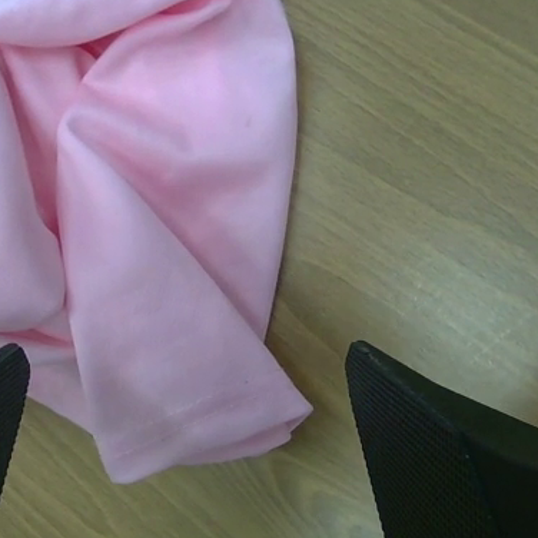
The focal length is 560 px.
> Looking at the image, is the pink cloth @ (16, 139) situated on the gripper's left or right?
left
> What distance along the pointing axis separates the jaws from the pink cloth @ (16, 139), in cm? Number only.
8.8
